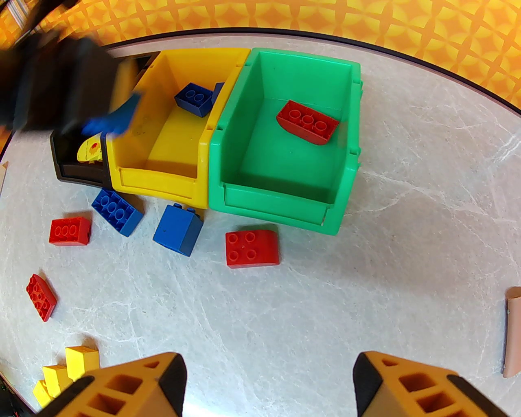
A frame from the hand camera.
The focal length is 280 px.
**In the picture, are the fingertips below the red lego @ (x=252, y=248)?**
Yes

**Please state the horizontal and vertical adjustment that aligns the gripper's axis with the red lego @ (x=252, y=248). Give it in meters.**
Left 0.011 m; down 0.051 m

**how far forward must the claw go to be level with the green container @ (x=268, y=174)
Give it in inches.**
8.7 in

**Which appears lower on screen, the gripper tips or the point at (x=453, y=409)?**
The point at (x=453, y=409)

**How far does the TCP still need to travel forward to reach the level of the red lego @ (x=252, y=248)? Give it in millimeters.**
155 mm

